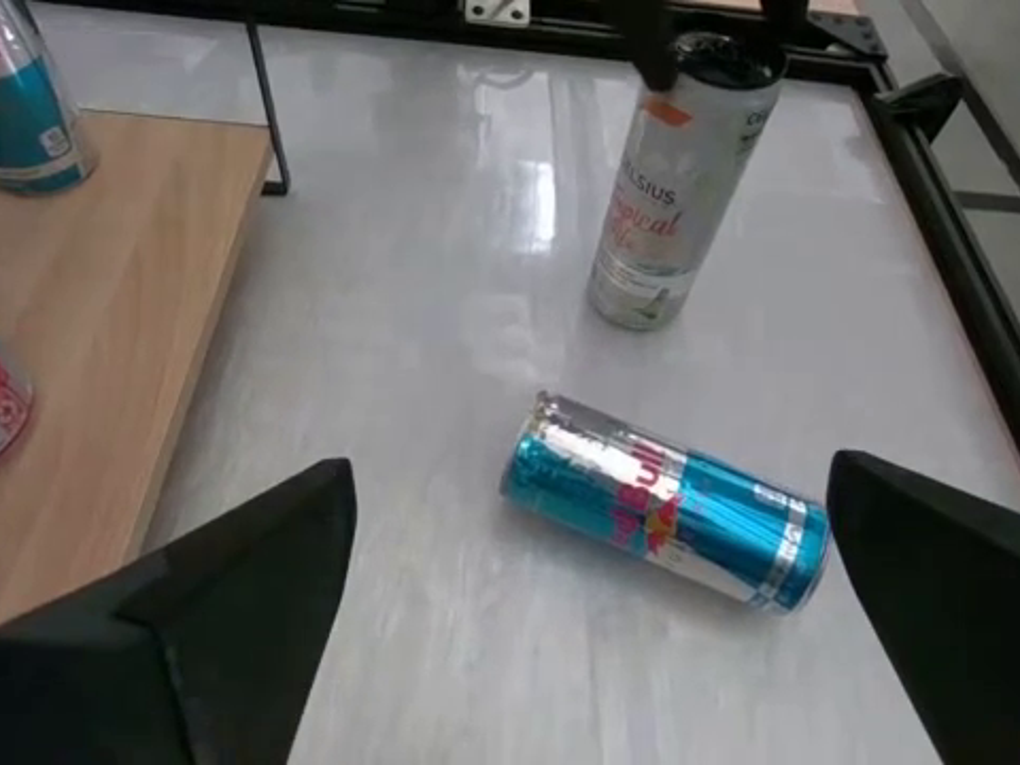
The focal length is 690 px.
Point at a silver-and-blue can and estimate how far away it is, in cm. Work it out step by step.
Position in the image: (602, 477)
Opposite edges: (517, 440), (820, 569)
Size in pixels = sqrt((820 - 517)^2 + (569 - 440)^2) = 329 px
Real size ≈ 13.5 cm
Depth = focal length * real size / size in pixels = 690 * 13.5 / 329 = 28.3 cm
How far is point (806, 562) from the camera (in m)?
0.279
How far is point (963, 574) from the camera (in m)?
0.080
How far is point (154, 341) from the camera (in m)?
0.301
